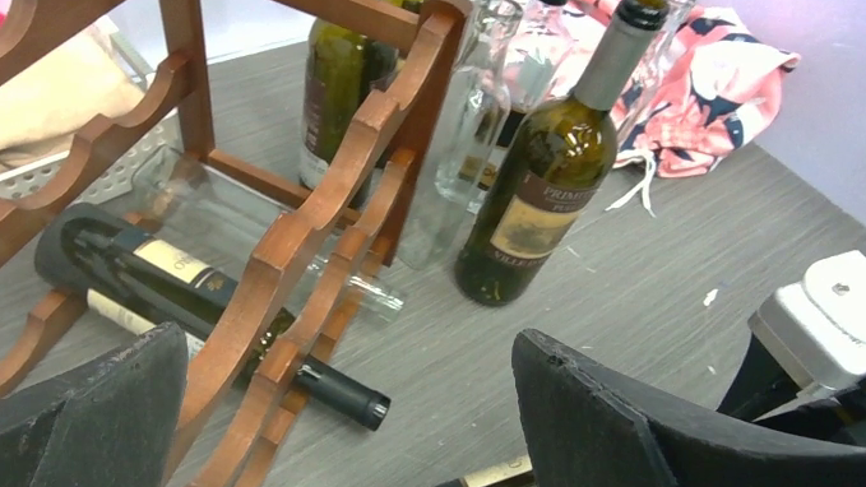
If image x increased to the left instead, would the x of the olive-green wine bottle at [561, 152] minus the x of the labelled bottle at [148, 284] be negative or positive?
negative

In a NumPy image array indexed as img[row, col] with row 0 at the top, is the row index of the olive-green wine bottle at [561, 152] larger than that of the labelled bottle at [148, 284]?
no

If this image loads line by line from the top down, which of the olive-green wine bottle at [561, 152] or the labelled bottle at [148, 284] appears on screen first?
the olive-green wine bottle

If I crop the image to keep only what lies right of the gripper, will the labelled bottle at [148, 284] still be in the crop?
no

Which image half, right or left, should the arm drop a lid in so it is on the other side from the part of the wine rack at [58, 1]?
right

